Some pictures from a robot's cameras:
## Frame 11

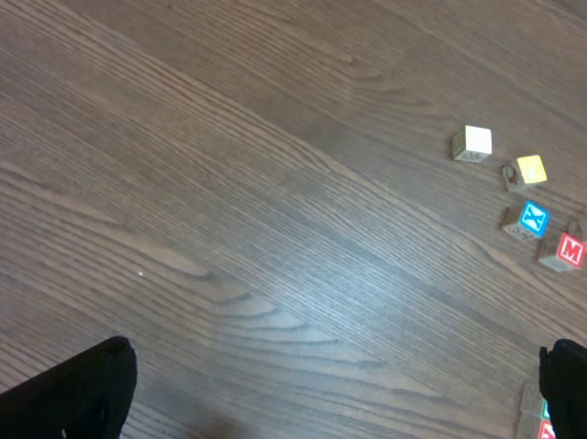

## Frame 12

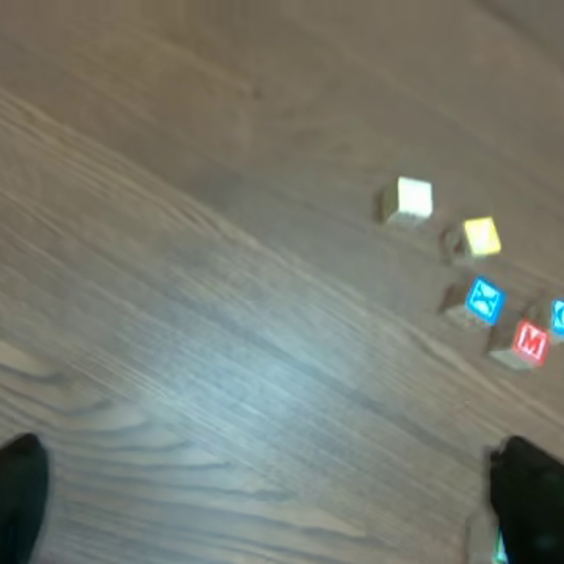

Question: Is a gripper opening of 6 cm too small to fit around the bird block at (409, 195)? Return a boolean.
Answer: false

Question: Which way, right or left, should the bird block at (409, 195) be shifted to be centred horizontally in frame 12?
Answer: left

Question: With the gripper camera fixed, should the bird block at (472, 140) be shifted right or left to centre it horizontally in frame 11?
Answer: left

